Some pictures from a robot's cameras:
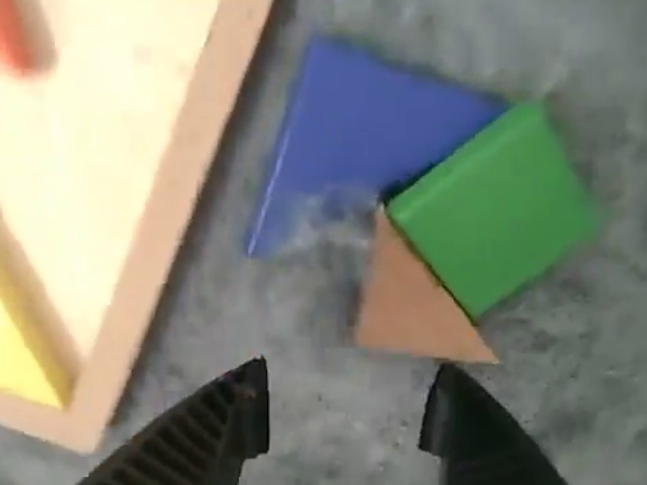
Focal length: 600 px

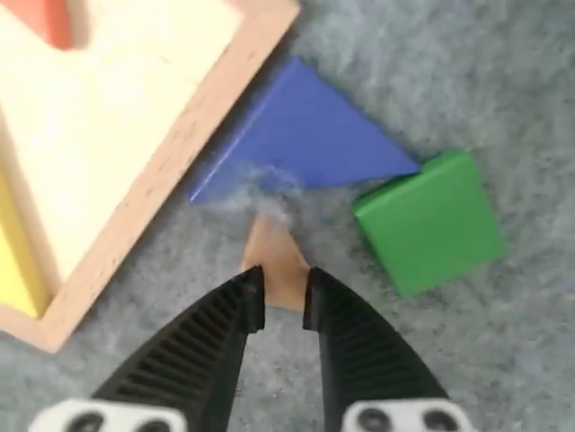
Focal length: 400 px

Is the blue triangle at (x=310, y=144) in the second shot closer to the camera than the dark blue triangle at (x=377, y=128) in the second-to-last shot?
Yes
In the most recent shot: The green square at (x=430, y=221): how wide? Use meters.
0.034
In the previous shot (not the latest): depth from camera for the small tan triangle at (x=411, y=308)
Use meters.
0.138
